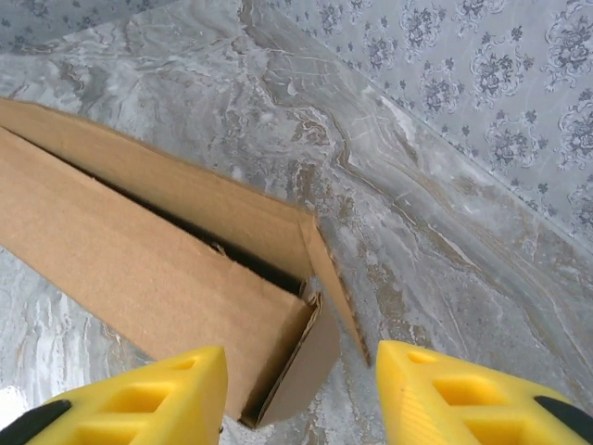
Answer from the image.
Q: So how far away from us is the surface at (41, 347) in this picture in m? Number only.
A: 0.329
Q: For this image, determine the depth of the surface at (74, 31). Use m. Number only.
A: 0.661
Q: Tell me the distance from the camera to the surface at (487, 30). Use m. Number only.
A: 0.384
